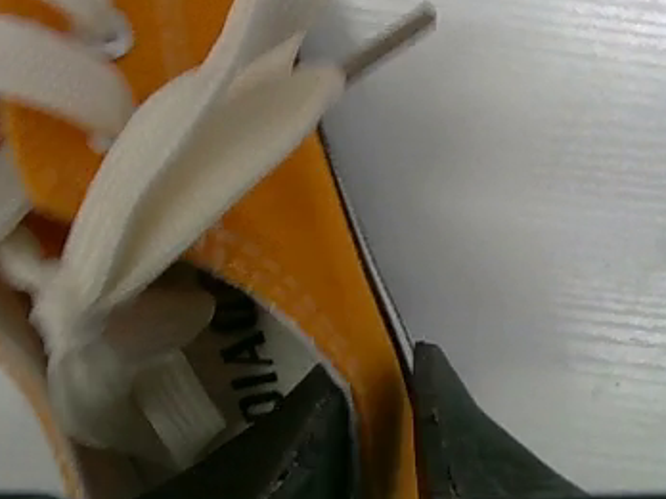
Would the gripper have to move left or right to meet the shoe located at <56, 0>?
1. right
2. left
2
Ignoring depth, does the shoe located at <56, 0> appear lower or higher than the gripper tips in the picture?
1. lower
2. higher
2
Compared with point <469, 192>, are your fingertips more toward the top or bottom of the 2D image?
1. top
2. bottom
2
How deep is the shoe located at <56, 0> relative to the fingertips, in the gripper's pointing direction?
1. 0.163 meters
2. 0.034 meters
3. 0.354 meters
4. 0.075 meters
2
